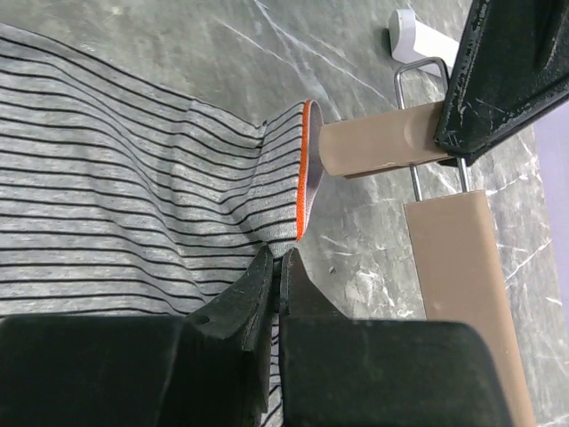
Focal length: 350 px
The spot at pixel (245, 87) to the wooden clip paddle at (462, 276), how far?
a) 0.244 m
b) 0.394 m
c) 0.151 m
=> c
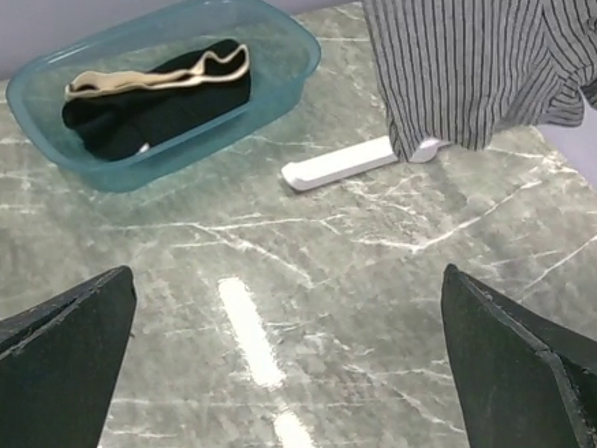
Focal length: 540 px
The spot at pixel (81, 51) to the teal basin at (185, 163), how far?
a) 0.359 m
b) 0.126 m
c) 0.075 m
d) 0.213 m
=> d
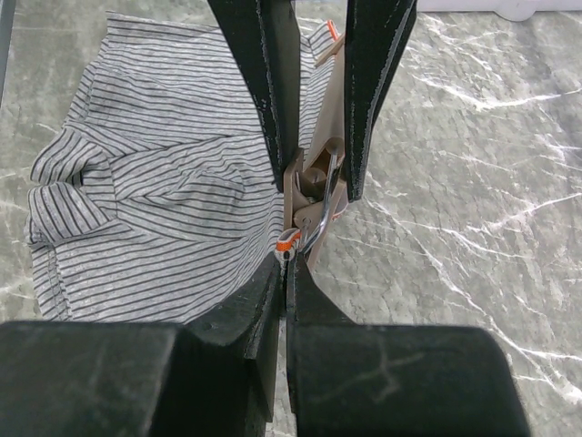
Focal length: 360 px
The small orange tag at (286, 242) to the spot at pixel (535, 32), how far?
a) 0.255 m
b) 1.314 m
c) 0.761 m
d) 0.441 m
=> d
